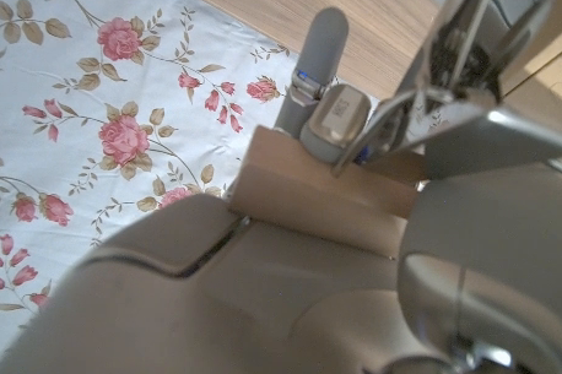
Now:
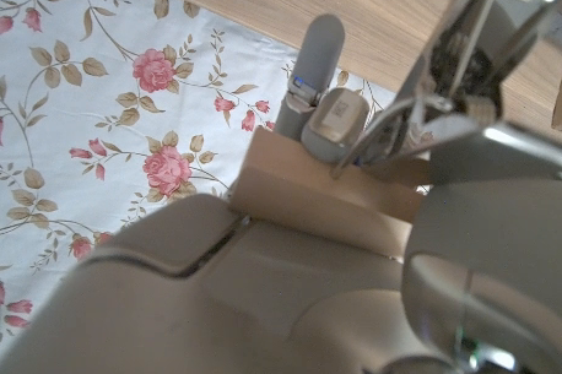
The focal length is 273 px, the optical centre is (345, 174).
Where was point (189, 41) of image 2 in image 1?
[158, 15]
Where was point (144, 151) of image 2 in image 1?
[101, 117]
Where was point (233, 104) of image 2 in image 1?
[198, 82]
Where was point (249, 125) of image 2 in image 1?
[213, 105]
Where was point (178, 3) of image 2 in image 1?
out of view
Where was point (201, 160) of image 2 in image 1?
[160, 133]
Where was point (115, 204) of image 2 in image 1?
[66, 167]
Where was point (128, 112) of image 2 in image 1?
[88, 77]
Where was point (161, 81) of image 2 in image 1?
[126, 51]
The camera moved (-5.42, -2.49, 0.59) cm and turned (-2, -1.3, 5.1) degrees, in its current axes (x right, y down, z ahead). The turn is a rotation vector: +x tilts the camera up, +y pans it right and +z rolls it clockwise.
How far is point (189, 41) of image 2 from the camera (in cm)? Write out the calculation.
Same point in image 1: (158, 15)
Lens distortion: small, but non-square pixels can throw off triangulation
Estimated depth ≈ 36.0 cm
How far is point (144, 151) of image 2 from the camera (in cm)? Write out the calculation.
Same point in image 1: (101, 117)
Lens distortion: small
Without the rotation = (101, 117) rotated by (2, 1.3, -5.1) degrees = (106, 130)
Shift in x = 106 - 144 = -38 px
Pixels from centre = 106 - 345 = -239 px
Depth = (focal length · move right - pixels from centre · move ahead) / shift = (273 · (-5.42) - (-239) · 0.59) / (-38) = (-1479.66 - (-141.01)) / (-38) = -1338.65 / (-38) = 35.2 cm
